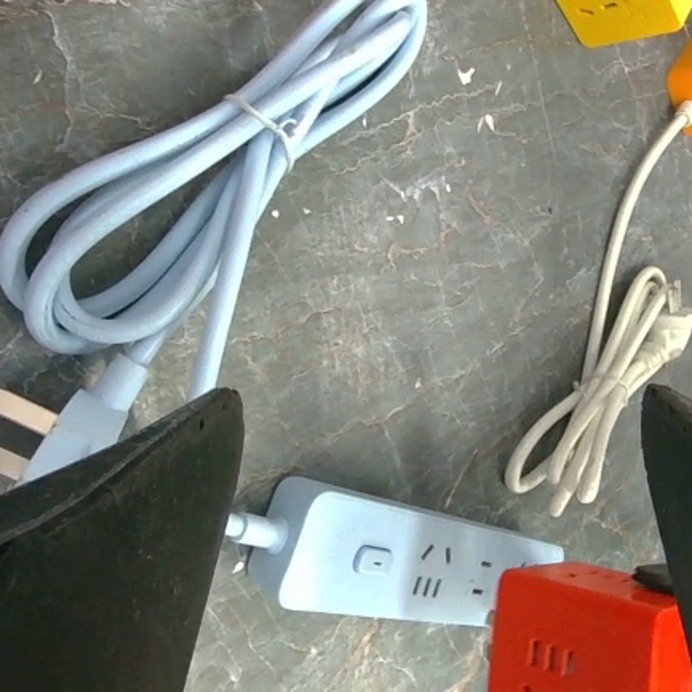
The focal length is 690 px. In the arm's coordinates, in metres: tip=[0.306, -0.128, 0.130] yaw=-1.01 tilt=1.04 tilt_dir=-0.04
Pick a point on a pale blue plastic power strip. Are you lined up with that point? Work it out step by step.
Pale blue plastic power strip: pixel (390, 561)
Spot straight below the gripper: (194, 342)
Gap right in the picture ≈ 0.066 m
Gap up in the picture ≈ -0.093 m
Picture right, in the arm's axes = (cos(yaw), sin(yaw)) = (cos(-1.01), sin(-1.01)) = (0.532, -0.847)
Picture up, in the arm's axes = (-sin(yaw), cos(yaw)) = (0.847, 0.532)
Move = gap right * picture right + gap up * picture up = 0.066 * (0.532, -0.847) + (-0.093) * (0.847, 0.532) = (-0.044, -0.105) m
Goal = tip + move = (0.306, -0.128) + (-0.044, -0.105) = (0.262, -0.233) m
Distance to move = sqrt((-0.044)^2 + (-0.105)^2) = 0.114 m
Lined up (within 0.02 m)? 0.114 >= 0.02, so no
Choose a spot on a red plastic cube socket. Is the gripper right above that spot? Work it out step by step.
Red plastic cube socket: pixel (590, 636)
Spot straight below the gripper: (194, 342)
Gap right in the picture ≈ 0.073 m
Gap up in the picture ≈ -0.091 m
Picture right, in the arm's axes = (cos(yaw), sin(yaw)) = (cos(-1.01), sin(-1.01)) = (0.532, -0.847)
Picture up, in the arm's axes = (-sin(yaw), cos(yaw)) = (0.847, 0.532)
Move = gap right * picture right + gap up * picture up = 0.073 * (0.532, -0.847) + (-0.091) * (0.847, 0.532) = (-0.038, -0.110) m
Goal = tip + move = (0.306, -0.128) + (-0.038, -0.110) = (0.268, -0.238) m
Distance to move = sqrt((-0.038)^2 + (-0.110)^2) = 0.116 m
Lined up (within 0.02 m)? 0.116 >= 0.02, so no
